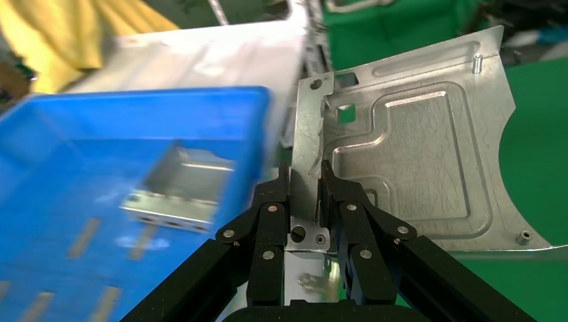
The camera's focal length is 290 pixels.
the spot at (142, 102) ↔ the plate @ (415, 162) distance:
34 centimetres.
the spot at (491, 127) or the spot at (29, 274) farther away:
The spot at (29, 274).
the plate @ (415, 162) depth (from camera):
17 centimetres.
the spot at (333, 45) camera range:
147 centimetres.
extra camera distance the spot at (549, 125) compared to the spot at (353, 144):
40 centimetres.
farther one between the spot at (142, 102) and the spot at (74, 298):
The spot at (142, 102).
